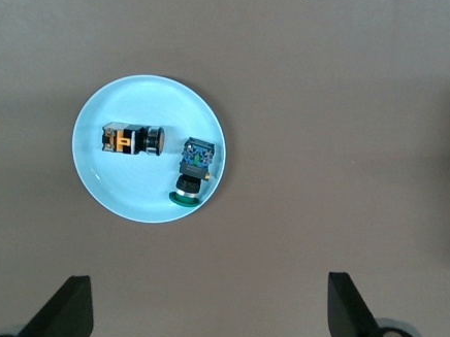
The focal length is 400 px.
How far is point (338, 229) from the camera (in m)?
0.516
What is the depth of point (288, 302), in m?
0.542
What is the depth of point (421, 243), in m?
0.518
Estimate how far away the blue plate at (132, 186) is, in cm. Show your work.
Actual size ≈ 18.4 cm
Edges: (72, 148), (225, 148)
Apparent size = 225 − 72 = 153 px
Depth = focal length × actual size / apparent size = 400 × 18.4 / 153 = 48.1 cm
